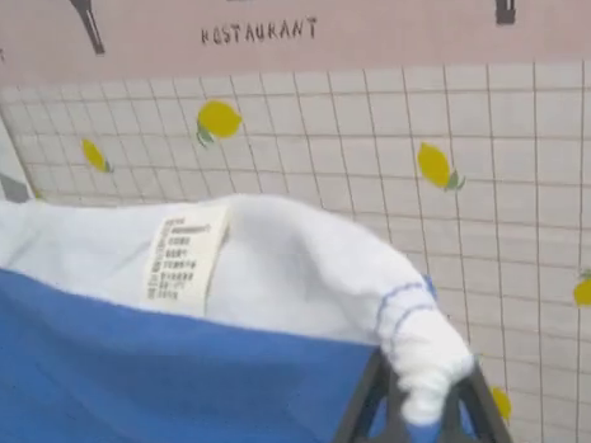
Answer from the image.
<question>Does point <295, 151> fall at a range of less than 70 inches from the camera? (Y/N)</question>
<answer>Y</answer>
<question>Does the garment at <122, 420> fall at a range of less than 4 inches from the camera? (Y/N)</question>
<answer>N</answer>
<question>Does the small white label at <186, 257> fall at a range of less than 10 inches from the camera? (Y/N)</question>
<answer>Y</answer>
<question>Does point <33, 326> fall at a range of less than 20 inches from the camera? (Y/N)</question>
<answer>Y</answer>
